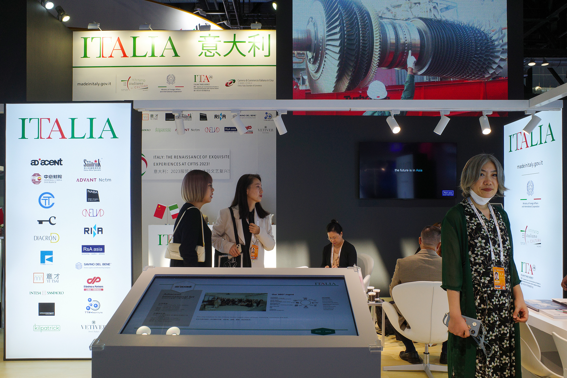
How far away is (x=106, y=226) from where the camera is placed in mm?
2988

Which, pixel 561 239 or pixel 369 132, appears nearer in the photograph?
pixel 561 239

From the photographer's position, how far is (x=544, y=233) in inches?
153

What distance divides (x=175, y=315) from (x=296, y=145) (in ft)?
13.2

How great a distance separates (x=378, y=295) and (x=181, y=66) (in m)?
3.96

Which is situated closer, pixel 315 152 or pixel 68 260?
pixel 68 260

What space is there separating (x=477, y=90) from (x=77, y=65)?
5362 mm

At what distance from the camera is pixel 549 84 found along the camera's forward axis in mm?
9852

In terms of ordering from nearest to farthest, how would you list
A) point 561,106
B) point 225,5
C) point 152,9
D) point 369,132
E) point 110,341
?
1. point 110,341
2. point 561,106
3. point 152,9
4. point 369,132
5. point 225,5

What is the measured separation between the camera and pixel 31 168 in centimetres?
302

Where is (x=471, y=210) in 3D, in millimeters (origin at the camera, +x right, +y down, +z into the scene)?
(990, 114, 2039)

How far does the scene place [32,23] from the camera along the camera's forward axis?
3.87 m

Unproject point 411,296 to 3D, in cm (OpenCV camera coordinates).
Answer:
(93, 79, 283)

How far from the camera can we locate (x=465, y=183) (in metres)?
2.13

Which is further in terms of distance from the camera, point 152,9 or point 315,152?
point 315,152

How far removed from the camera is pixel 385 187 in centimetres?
504

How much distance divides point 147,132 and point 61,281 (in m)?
2.85

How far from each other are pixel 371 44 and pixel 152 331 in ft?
15.3

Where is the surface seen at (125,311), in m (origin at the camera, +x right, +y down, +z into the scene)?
(-0.52, 0.40, 1.27)

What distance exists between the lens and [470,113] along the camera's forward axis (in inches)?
201

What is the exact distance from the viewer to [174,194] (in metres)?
5.38

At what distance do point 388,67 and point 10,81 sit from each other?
4.22 m

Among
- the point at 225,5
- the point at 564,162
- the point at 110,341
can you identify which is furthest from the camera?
the point at 225,5
